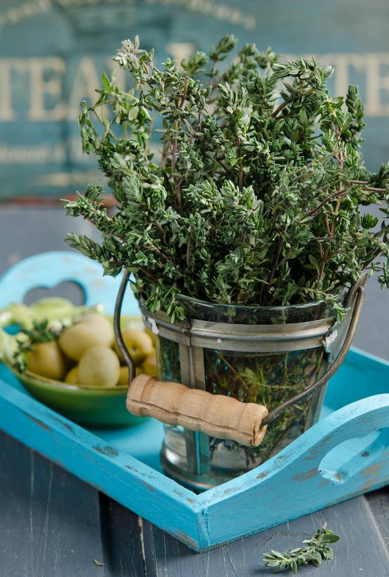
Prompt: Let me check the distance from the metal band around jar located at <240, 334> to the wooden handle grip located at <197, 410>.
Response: The segment joining the metal band around jar located at <240, 334> and the wooden handle grip located at <197, 410> has a length of 4.4 cm.

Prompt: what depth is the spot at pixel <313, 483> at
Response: Looking through the camera, the spot at pixel <313, 483> is about 54.1 cm away.

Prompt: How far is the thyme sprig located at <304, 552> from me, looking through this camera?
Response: The thyme sprig located at <304, 552> sits 51.7 cm from the camera.

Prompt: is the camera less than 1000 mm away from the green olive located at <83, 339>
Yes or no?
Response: Yes

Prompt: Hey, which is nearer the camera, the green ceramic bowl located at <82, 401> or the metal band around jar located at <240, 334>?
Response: In the depth comparison of the green ceramic bowl located at <82, 401> and the metal band around jar located at <240, 334>, the closer one is the metal band around jar.

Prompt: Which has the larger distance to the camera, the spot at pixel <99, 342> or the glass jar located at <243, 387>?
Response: Of the spot at pixel <99, 342> and the glass jar located at <243, 387>, the one with the larger depth is the spot at pixel <99, 342>.

